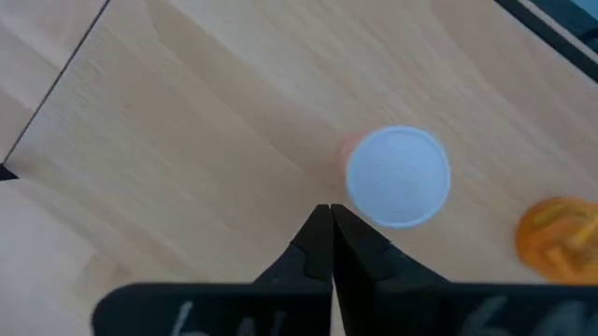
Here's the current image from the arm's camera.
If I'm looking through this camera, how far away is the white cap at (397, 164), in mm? 77 mm
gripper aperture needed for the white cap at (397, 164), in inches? 1.0 in
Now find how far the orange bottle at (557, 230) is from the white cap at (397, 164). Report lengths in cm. 9.8 cm
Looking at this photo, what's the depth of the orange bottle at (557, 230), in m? 0.124 m
